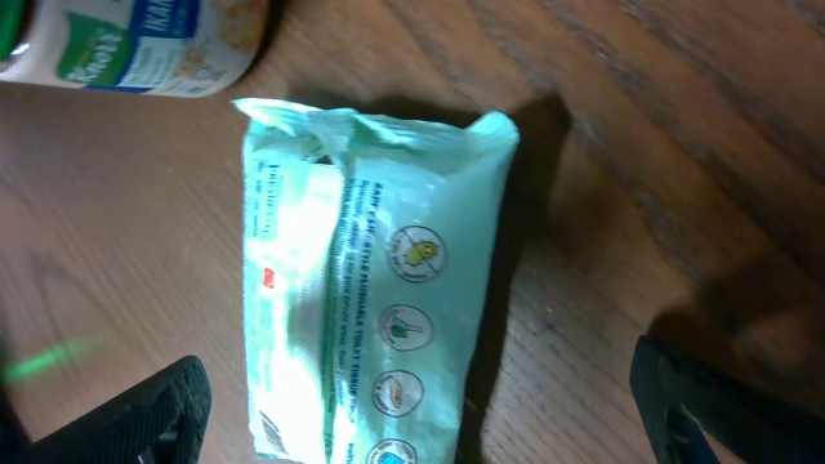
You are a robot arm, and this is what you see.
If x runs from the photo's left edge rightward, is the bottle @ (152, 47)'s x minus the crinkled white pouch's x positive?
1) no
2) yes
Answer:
1
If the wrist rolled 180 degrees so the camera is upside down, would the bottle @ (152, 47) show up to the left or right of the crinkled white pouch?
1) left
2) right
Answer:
2
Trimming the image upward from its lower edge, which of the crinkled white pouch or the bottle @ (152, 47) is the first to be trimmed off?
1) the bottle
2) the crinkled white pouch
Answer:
2
